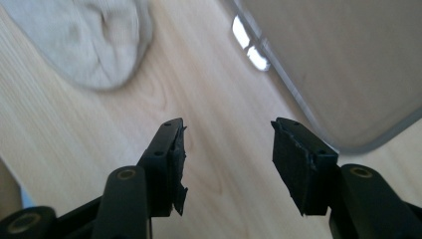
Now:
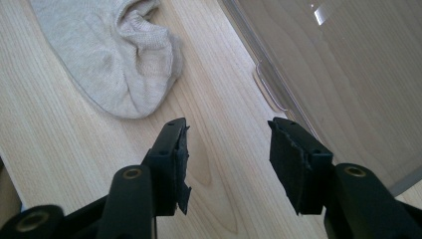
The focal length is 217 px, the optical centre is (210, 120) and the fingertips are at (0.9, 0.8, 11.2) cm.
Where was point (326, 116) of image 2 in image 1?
[309, 72]
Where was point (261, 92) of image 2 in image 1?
[237, 52]
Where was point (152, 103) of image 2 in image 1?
[125, 72]
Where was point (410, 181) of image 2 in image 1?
[395, 131]
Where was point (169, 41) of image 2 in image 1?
[134, 3]
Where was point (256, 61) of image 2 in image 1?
[230, 17]
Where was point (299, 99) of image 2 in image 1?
[278, 55]
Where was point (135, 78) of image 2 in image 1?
[104, 47]
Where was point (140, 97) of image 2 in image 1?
[112, 66]
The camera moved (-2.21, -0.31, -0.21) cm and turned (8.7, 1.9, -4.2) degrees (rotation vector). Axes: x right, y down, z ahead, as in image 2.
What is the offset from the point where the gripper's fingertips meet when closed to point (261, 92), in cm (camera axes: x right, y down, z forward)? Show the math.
Match in image 1: (237, 52)
Lens distortion: small
Corrected for the turn = (237, 52) rotated by (-8.7, -1.9, 4.2) degrees = (232, 89)
Shift in x = 232 - 261 = -29 px
Pixels from centre = 232 - 210 = 22 px
Depth = (focal length * move right - pixels from centre * move ahead) / shift = (217 * (-2.21) - 22 * (-0.21)) / (-29) = (-479.57 - (-4.62)) / (-29) = -474.95 / (-29) = 16.4 cm
Right of the camera = (x - centre x) * depth / focal length = (261 - 210) * 16.4 / 217 = 3.9 cm
Down from the camera = (y - centre y) * depth / focal length = (92 - 120) * 16.4 / 217 = -2.1 cm
From the fingertips = (right, down, depth) - fingertips = (3.9, -2.1, 16.4) - (0.9, 0.8, 11.2) = (3.0, -2.9, 5.2) cm
Between the fingers? no
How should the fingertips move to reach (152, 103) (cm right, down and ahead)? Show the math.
Match in image 1: (125, 72)
Lens distortion: small
Corrected for the turn = (125, 72) rotated by (-8.7, -1.9, 4.2) degrees = (121, 99)
Shift in x = 121 - 152 = -31 px
Pixels from centre = 121 - 210 = -89 px
Depth = (focal length * move right - pixels from centre * move ahead) / shift = (217 * (-2.21) - (-89) * (-0.21)) / (-31) = (-479.57 - 18.69) / (-31) = -498.26 / (-31) = 16.1 cm
Right of the camera = (x - centre x) * depth / focal length = (152 - 210) * 16.1 / 217 = -4.3 cm
Down from the camera = (y - centre y) * depth / focal length = (103 - 120) * 16.1 / 217 = -1.3 cm
From the fingertips = (right, down, depth) - fingertips = (-4.3, -1.3, 16.1) - (0.9, 0.8, 11.2) = (-5.2, -2.1, 4.9) cm
Between the fingers? no
